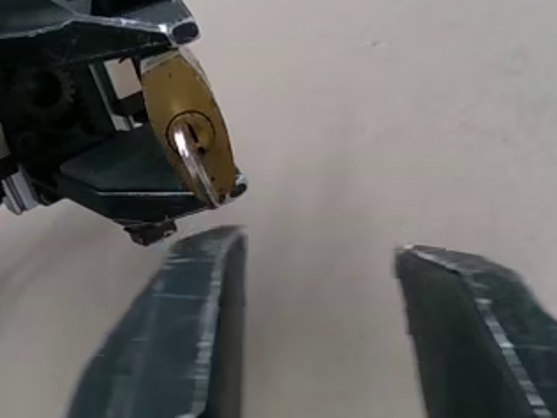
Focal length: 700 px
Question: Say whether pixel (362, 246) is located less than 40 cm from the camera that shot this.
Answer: yes

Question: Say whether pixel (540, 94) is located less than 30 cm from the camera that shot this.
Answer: yes

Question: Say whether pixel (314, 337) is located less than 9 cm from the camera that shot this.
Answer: no

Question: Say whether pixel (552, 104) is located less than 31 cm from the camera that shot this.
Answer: yes

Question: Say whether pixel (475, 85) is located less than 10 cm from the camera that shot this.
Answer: no

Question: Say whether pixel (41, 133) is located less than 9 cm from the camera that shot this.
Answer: no

